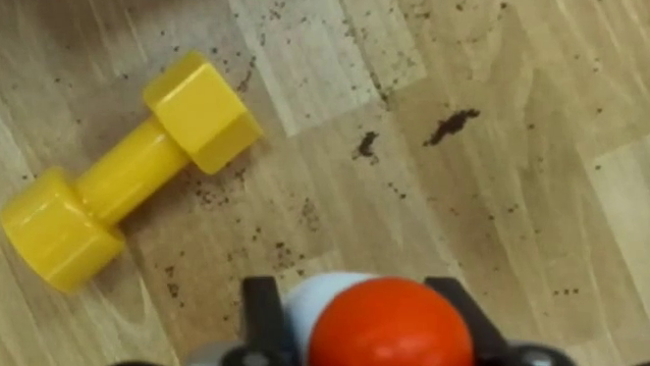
Depth-wise, how much farther is the spot at pixel (16, 362) than the bottle at (390, 359), in cm? A rough figure will do. Say it as you would aloud. Answer: Seven centimetres.
What is the depth value of the spot at pixel (554, 55), in cm? A rough figure will do. Say it as you would aloud. Answer: Twenty-one centimetres.
Depth comparison between the spot at pixel (369, 301) and the spot at pixel (486, 205): which is farther? Answer: The spot at pixel (486, 205).
How far back from the lens is the spot at pixel (35, 341), in cm? A rough figure will do. Say it as you would aloud. Answer: Twenty-one centimetres.
depth from camera for the spot at pixel (47, 145)
Give it in cm. A rough figure will do. Say it as you would aloud. Answer: Twenty-one centimetres.
Please tell me the depth of the spot at pixel (153, 227) as seen from the camera. Give it in cm. A rough figure will do. Say it as you would aloud. Answer: Twenty-one centimetres.
